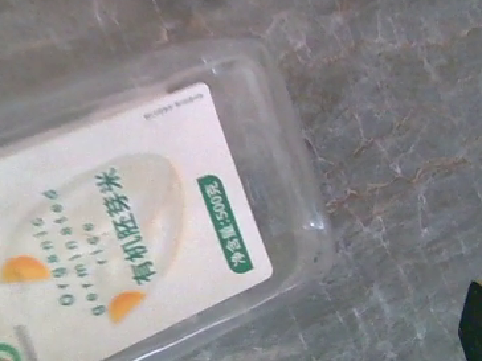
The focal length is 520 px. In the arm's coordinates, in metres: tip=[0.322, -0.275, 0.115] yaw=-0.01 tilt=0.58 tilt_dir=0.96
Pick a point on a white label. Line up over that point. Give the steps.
White label: pixel (111, 234)
Going straight down, the gripper lands at: (143, 248)
Offset right in the picture ≈ -0.008 m
Offset up in the picture ≈ 0.004 m
Picture right, in the arm's axes = (cos(yaw), sin(yaw)) = (cos(-0.01), sin(-0.01)) = (1.000, -0.010)
Picture up, in the arm's axes = (-sin(yaw), cos(yaw)) = (0.010, 1.000)
Move = offset right × picture right + offset up × picture up = -0.008 × (1.000, -0.010) + 0.004 × (0.010, 1.000) = (-0.008, 0.004) m
New position = tip + move = (0.322, -0.275) + (-0.008, 0.004) = (0.314, -0.271) m
Length of the move = √((-0.008)² + 0.004²) = 0.009 m
Lined up before the move (within 0.02 m)? 0.009 < 0.02, so yes
